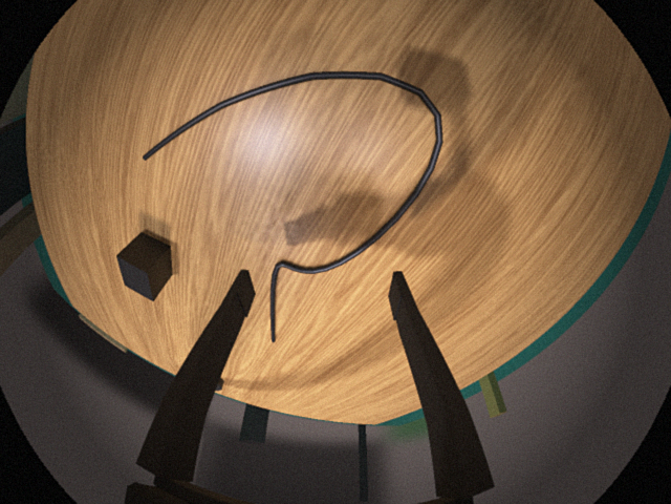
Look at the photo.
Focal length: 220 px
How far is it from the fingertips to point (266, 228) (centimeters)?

about 7.0 centimeters

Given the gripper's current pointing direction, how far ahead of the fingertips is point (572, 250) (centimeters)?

about 4.8 centimeters

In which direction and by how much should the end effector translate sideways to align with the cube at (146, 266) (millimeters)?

left 161 millimeters

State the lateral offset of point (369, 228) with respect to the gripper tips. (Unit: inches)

right 1.4 inches

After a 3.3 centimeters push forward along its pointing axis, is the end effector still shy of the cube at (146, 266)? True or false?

false

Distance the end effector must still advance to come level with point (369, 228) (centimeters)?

about 5.1 centimeters

